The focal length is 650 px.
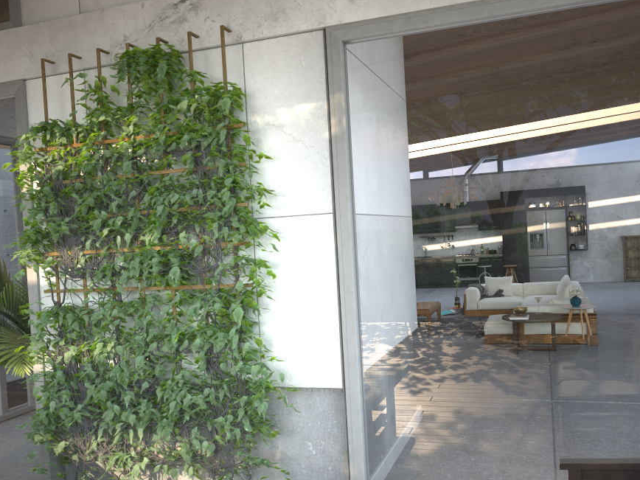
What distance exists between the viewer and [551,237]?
124 inches

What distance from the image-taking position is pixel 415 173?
11.0 feet

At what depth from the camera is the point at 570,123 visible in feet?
10.2

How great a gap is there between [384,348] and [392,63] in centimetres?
147

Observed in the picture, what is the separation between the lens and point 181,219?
3.58m

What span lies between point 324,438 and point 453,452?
71 centimetres

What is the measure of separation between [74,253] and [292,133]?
1493 millimetres

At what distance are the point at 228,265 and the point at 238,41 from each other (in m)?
1.23

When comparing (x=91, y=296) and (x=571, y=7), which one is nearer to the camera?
(x=571, y=7)

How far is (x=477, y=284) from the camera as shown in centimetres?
327

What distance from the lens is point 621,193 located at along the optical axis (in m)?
3.05

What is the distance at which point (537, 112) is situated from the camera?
316 cm

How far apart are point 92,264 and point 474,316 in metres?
2.18

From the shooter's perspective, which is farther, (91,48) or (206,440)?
(91,48)

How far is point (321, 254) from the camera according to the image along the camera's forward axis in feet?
11.5

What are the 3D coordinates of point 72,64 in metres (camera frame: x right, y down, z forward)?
(-1.49, -1.06, 3.94)

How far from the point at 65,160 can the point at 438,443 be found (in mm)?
2650

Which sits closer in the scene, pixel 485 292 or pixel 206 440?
pixel 485 292

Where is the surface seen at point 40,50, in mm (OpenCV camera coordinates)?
(-1725, -1167, 4020)

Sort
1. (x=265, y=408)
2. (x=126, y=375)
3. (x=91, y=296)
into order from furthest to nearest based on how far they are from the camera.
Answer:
(x=91, y=296) > (x=126, y=375) > (x=265, y=408)

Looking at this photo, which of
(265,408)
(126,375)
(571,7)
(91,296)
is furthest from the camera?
(91,296)

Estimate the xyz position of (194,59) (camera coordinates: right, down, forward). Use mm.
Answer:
(-714, -1024, 3720)

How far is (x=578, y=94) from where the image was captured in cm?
310
